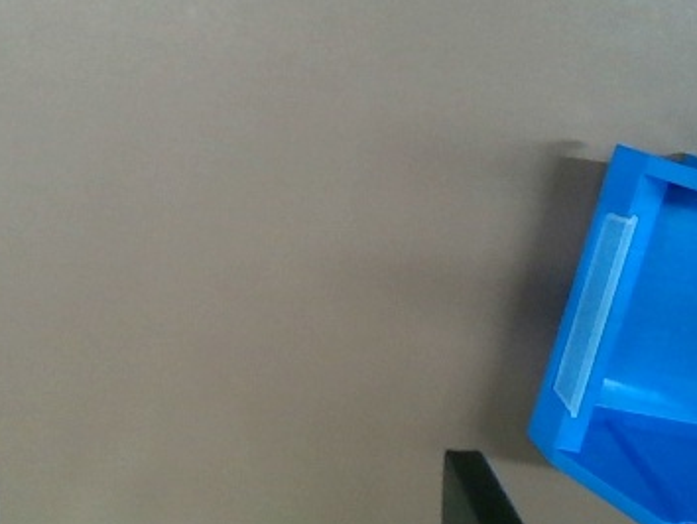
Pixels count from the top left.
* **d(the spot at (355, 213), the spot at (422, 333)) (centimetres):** 11.8
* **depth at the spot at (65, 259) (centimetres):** 62.1
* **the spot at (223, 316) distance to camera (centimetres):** 64.3
